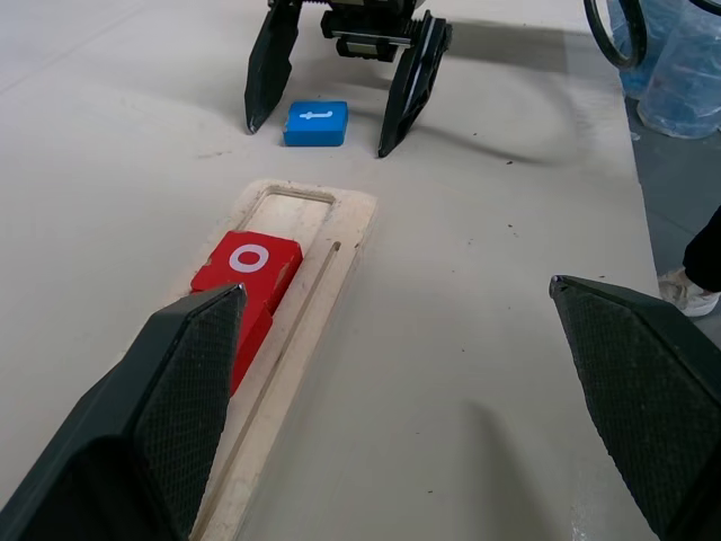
the surface at 270,519 to the surface at 193,404 depth separation: 3.7 centimeters
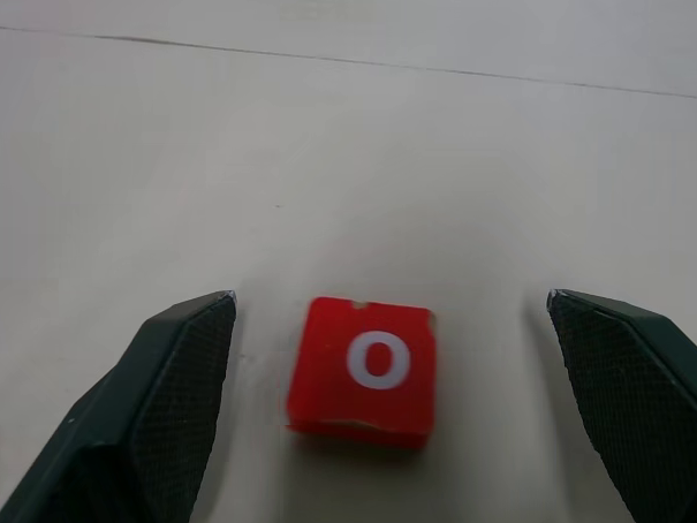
the surface at 252,286 to the surface at 138,357 depth separation: 5.1 centimeters
